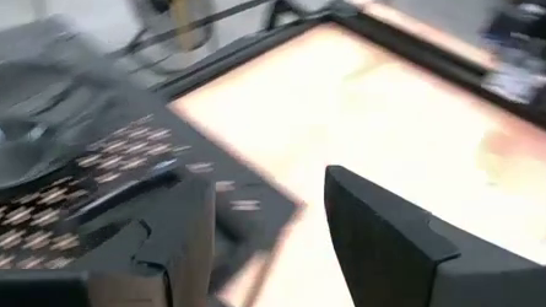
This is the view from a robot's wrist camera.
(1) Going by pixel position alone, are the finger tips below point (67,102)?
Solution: yes
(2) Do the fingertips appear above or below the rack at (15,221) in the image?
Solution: above
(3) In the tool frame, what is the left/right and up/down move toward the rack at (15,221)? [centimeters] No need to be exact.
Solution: left: 10, then down: 5
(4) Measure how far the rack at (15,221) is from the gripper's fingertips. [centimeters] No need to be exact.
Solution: 12
